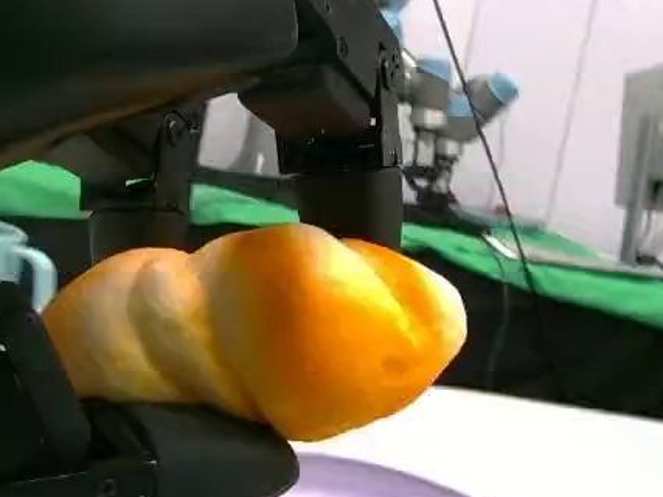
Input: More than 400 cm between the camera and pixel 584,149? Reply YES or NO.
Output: NO.
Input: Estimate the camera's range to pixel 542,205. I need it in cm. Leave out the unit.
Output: 210.1
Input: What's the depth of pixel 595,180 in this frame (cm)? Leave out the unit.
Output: 210.6
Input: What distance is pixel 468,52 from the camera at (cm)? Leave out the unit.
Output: 204.2
